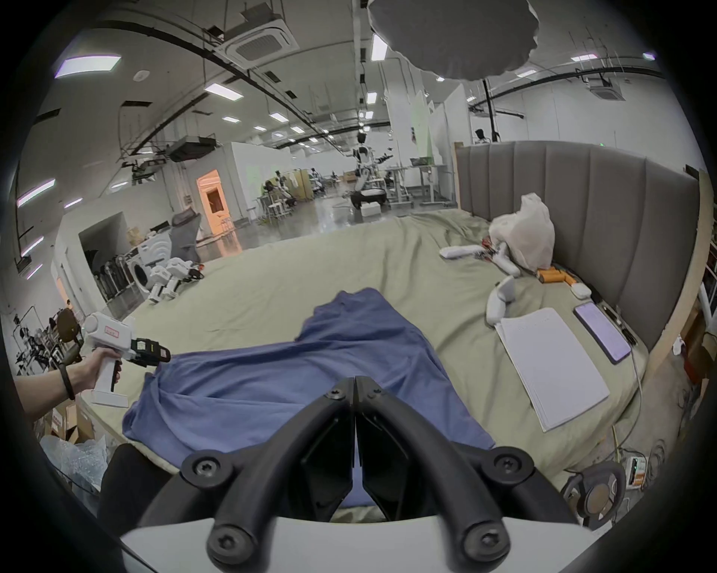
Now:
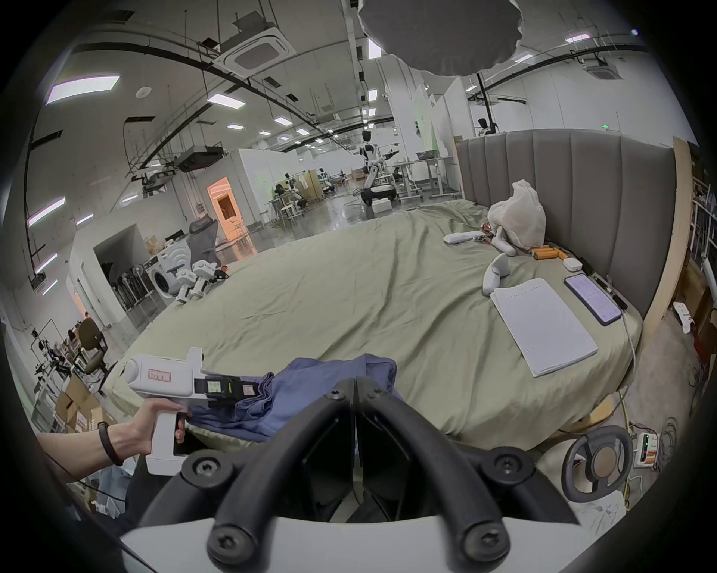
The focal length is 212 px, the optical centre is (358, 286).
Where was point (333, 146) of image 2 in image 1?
[327, 146]
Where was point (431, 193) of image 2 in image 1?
[422, 200]
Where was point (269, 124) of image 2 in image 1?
[265, 119]
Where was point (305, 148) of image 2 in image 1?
[299, 146]
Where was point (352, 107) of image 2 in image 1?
[349, 109]
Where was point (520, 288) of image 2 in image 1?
[529, 320]
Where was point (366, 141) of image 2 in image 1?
[361, 143]
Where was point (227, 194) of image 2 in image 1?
[217, 187]
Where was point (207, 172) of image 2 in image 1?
[198, 163]
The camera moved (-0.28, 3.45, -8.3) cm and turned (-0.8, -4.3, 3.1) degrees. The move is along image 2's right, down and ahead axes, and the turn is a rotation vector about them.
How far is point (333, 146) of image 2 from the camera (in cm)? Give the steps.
In image 1: (327, 146)
Lens distortion: too large to triangulate
Estimated depth ≈ 612.0 cm
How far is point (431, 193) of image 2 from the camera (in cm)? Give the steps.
In image 1: (422, 200)
Lens distortion: too large to triangulate
Estimated depth ≈ 390.9 cm
